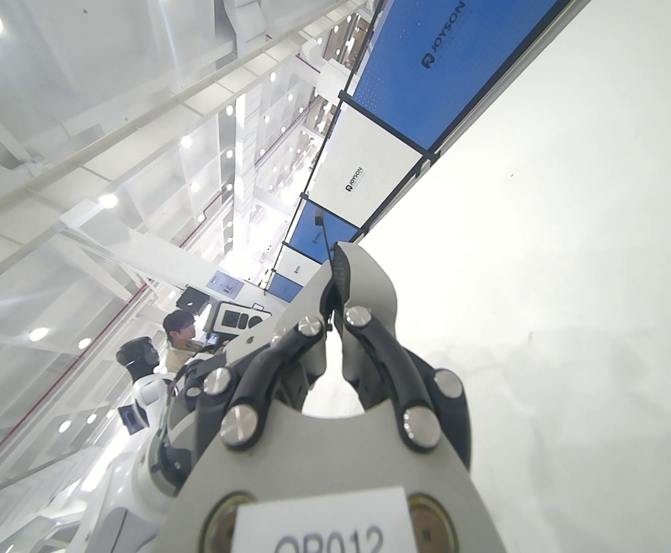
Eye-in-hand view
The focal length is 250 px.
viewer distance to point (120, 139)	5269 mm.
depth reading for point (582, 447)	106 mm.
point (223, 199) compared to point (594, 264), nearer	Point (594, 264).
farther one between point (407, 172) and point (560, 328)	Point (407, 172).
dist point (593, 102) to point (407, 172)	2627 mm.
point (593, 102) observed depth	200 mm.
